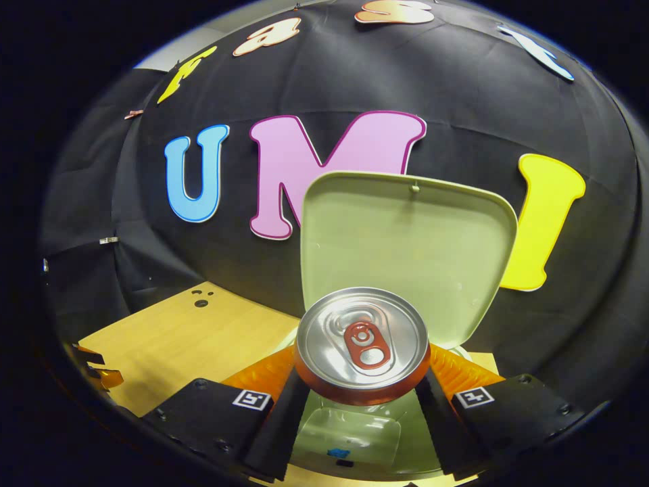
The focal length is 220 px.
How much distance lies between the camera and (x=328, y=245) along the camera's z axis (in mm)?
199

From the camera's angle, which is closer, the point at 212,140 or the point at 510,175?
the point at 510,175

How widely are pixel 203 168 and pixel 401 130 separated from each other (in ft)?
1.603

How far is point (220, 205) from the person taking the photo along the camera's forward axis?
52.0 centimetres

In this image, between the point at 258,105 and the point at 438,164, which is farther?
the point at 258,105

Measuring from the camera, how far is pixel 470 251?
0.488 feet

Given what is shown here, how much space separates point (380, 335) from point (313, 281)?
0.144 meters

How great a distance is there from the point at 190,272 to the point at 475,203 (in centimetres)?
102.2

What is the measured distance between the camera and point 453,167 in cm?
28.0

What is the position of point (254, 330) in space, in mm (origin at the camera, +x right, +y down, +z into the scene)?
(-226, 298, 598)

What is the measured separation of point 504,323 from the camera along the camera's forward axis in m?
0.333

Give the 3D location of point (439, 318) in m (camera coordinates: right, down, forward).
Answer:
(0.110, 0.083, 0.178)

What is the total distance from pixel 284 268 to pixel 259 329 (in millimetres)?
267

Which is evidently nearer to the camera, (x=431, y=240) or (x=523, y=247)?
(x=431, y=240)

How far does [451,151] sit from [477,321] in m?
0.284

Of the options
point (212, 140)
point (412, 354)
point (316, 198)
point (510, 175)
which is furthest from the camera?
point (212, 140)

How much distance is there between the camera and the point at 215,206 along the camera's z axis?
0.520 metres

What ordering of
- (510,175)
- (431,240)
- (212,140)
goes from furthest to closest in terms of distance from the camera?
(212,140) → (510,175) → (431,240)

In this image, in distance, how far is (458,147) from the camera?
0.264m

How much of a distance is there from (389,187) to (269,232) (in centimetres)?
37.2

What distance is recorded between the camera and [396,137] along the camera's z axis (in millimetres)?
299

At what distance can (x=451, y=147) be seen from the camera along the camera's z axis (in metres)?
0.268

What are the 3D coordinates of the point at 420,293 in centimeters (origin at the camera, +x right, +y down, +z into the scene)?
(8.7, 5.2, 17.9)
